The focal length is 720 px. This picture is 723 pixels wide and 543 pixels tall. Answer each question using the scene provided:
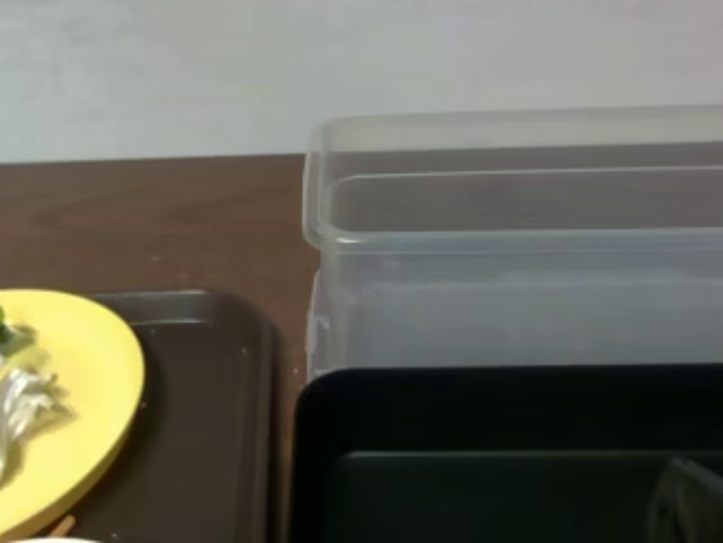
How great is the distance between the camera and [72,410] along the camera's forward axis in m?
0.337

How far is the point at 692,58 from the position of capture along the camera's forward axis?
58.4 cm

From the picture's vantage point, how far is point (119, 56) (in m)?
0.565

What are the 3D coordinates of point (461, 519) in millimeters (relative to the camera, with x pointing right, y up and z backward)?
(39, -98, -293)

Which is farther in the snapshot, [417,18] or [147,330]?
[417,18]

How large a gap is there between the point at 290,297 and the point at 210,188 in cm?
16.9

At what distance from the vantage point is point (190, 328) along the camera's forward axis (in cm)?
39.9

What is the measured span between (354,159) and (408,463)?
0.517ft

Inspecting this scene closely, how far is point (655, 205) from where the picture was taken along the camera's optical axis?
41.1 cm

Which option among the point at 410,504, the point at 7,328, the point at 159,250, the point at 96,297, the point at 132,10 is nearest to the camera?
the point at 410,504

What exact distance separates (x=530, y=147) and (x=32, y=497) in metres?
0.292

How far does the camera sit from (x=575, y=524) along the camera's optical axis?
0.292 metres

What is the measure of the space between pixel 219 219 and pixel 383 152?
0.179 metres

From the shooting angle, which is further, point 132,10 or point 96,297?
point 132,10

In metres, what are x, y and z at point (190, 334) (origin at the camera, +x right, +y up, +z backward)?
(-0.095, -0.035, -0.393)

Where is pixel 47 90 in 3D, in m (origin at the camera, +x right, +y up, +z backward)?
(-0.263, 0.153, -0.578)

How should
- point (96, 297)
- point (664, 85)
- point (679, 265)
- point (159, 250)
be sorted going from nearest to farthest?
point (679, 265) → point (96, 297) → point (159, 250) → point (664, 85)

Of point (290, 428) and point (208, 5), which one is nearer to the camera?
point (290, 428)

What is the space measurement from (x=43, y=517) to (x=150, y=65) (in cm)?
39.9

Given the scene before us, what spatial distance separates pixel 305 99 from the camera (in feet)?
1.938

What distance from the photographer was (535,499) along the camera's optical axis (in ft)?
0.992

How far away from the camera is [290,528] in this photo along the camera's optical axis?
252 mm

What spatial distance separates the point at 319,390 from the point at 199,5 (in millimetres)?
370
